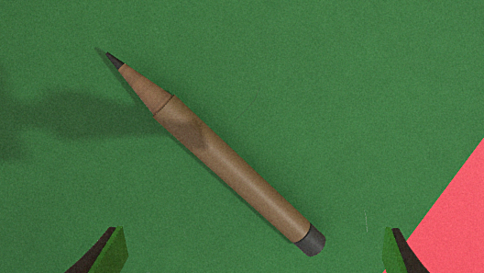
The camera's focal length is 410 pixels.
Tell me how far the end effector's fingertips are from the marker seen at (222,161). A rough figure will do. ~71 millimetres
